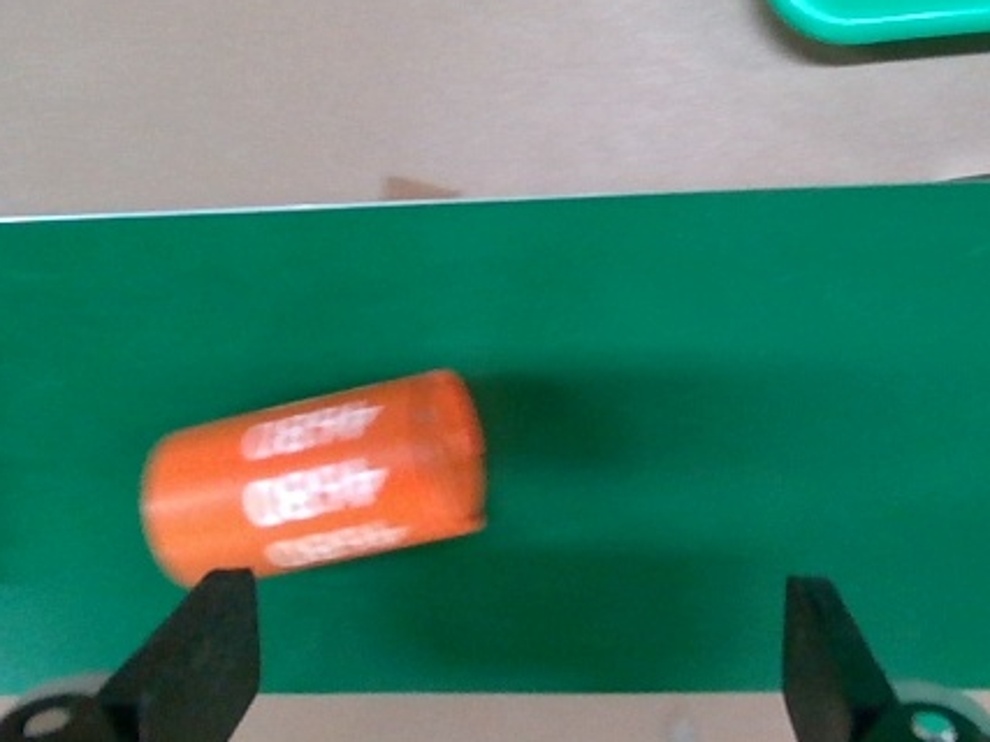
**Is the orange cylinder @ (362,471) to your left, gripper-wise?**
Yes

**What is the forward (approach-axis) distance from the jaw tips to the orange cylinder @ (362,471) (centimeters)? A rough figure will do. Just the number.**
6

